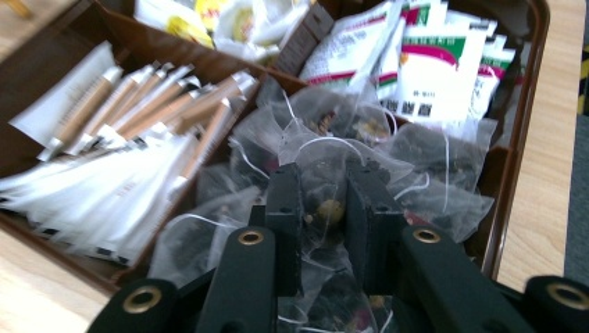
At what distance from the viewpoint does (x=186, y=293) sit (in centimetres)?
6.4

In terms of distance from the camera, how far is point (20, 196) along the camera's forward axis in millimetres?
139

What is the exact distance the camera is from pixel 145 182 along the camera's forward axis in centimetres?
14.0

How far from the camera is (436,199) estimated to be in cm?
12.3

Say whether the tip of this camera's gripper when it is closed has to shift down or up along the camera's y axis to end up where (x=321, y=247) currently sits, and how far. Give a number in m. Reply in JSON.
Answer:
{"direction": "down", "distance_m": 0.020}

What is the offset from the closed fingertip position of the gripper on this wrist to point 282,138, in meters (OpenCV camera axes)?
(-0.014, -0.019, 0.025)

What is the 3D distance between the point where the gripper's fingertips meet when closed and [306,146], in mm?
15

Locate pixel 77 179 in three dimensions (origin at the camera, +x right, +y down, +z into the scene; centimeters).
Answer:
(-10.2, 0.6, 14.1)

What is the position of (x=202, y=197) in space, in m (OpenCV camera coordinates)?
(-0.043, 0.015, 0.142)

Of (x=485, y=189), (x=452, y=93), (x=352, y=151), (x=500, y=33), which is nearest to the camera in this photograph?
(x=352, y=151)

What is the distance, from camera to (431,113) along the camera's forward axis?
0.159m

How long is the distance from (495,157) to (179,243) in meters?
0.143

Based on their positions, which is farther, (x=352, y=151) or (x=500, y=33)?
(x=500, y=33)

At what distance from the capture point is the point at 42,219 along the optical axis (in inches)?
5.41

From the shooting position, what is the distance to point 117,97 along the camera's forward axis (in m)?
0.183

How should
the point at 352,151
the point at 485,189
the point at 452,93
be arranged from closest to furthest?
the point at 352,151 → the point at 485,189 → the point at 452,93

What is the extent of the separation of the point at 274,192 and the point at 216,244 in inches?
2.05

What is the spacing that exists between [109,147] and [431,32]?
0.193 metres

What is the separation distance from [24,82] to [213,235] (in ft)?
0.475

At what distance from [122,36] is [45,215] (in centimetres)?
12.3

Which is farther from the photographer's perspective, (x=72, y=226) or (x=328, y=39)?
(x=328, y=39)

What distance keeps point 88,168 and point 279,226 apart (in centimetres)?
11.8

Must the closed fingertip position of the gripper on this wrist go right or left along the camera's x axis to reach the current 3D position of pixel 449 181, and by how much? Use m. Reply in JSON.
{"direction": "right", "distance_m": 0.059}

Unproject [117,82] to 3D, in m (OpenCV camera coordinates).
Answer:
(-0.111, -0.053, 0.189)

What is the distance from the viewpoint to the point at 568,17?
0.800 feet

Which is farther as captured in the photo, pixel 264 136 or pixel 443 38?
pixel 443 38

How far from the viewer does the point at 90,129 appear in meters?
0.172
